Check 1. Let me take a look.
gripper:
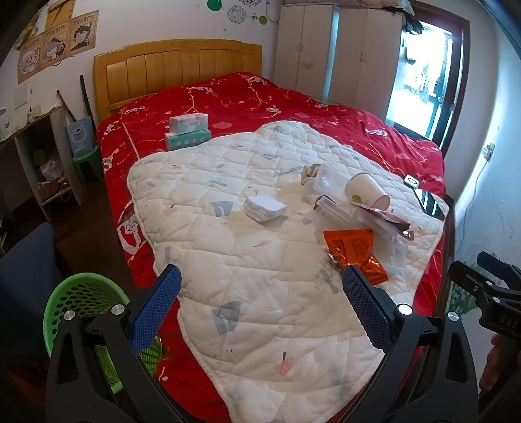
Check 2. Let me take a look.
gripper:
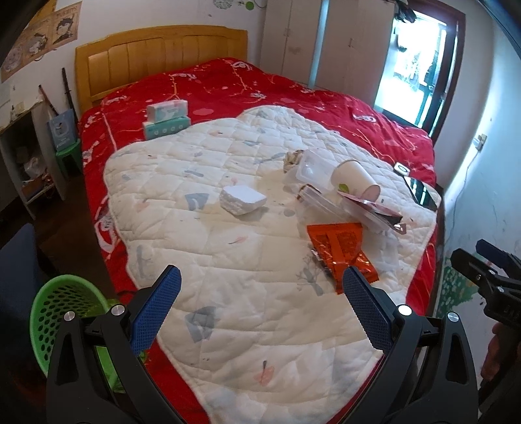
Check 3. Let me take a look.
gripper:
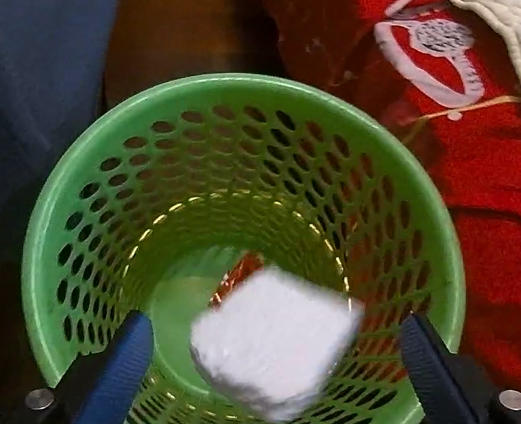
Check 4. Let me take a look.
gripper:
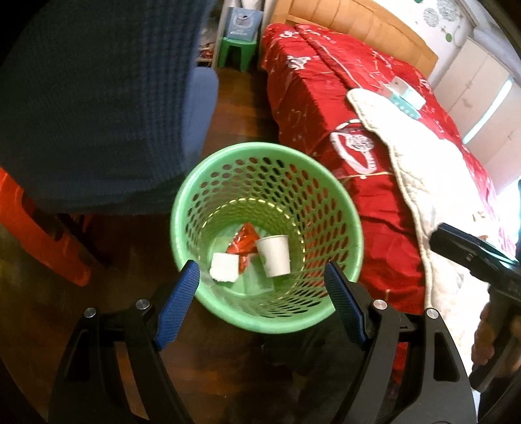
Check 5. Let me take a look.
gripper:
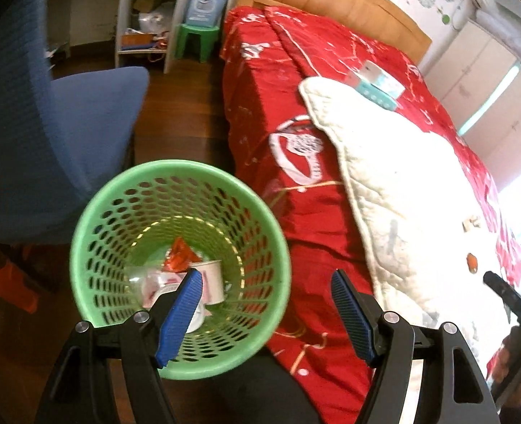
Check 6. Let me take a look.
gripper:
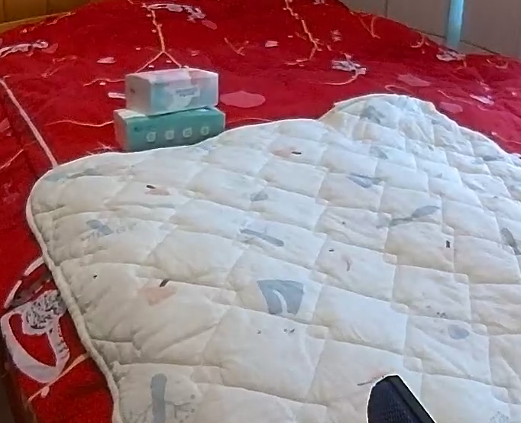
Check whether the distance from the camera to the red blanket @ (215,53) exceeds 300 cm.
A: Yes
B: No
B: No
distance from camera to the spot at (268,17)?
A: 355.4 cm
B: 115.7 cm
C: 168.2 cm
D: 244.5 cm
C: 168.2 cm
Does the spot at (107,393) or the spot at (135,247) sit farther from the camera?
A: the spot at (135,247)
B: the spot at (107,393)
A: the spot at (135,247)
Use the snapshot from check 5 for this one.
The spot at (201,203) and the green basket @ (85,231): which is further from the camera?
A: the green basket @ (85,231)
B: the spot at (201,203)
B: the spot at (201,203)
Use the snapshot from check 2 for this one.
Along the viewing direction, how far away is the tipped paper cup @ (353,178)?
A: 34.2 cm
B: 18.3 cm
A: 34.2 cm
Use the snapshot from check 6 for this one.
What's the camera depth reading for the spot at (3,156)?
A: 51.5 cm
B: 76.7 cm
B: 76.7 cm
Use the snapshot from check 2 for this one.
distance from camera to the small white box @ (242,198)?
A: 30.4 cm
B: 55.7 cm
A: 30.4 cm
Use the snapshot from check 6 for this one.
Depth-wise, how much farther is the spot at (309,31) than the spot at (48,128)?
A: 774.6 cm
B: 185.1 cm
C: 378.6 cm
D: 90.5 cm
D: 90.5 cm
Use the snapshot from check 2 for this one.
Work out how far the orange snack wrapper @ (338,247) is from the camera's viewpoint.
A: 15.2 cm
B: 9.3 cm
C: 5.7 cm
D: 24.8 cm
D: 24.8 cm
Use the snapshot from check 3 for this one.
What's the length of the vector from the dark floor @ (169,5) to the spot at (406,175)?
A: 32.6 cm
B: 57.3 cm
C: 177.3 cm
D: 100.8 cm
D: 100.8 cm
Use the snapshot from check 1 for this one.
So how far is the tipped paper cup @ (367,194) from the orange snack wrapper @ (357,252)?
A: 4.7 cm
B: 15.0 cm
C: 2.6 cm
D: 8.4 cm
B: 15.0 cm
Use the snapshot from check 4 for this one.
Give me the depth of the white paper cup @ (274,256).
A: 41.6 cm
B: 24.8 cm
A: 41.6 cm
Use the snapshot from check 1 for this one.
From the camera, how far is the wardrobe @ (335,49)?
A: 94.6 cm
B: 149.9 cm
B: 149.9 cm
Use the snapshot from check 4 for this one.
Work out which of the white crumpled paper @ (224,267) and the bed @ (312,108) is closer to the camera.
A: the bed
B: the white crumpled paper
B: the white crumpled paper
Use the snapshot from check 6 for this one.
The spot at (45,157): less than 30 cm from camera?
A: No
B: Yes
A: No
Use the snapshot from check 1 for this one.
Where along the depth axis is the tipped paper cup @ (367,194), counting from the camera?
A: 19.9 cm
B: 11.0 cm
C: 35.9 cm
C: 35.9 cm
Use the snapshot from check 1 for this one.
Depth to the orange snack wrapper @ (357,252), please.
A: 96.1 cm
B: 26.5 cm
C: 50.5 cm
B: 26.5 cm
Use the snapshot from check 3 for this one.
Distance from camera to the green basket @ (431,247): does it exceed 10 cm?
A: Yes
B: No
A: Yes
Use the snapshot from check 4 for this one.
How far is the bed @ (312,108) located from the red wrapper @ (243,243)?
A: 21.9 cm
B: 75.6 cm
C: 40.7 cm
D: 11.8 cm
C: 40.7 cm
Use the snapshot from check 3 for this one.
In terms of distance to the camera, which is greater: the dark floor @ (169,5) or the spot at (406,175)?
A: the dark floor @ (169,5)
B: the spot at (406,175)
A: the dark floor @ (169,5)
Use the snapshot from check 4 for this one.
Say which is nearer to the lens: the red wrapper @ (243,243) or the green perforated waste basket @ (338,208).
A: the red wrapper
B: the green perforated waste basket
B: the green perforated waste basket
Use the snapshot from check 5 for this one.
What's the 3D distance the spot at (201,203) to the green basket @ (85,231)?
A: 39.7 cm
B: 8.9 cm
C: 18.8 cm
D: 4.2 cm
C: 18.8 cm
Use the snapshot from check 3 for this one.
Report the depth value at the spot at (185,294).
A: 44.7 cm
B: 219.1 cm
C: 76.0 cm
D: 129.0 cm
A: 44.7 cm
